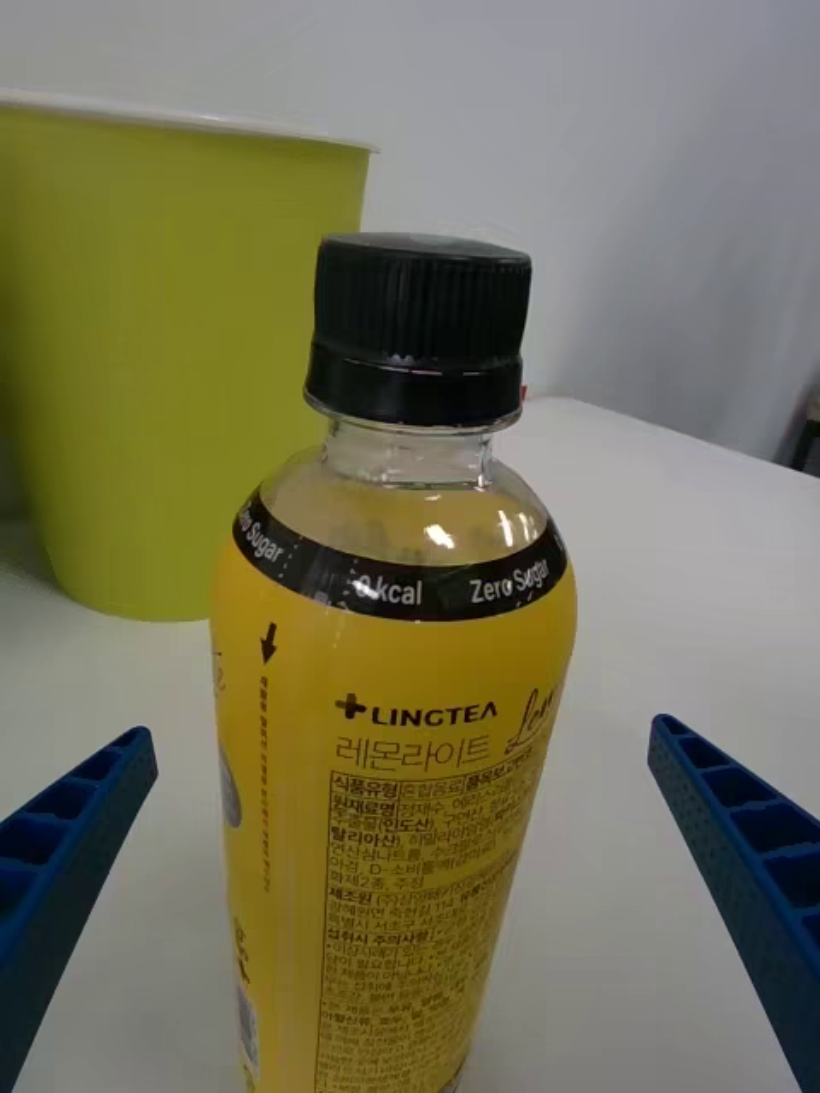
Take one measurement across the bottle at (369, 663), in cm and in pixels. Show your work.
Real span ≈ 5.6 cm
Edge pixels: (212, 663), (569, 663)
Apparent span = 569 − 212 = 357 px
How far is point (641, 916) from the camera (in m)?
0.23
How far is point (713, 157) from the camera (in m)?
0.81
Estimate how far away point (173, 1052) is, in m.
0.18
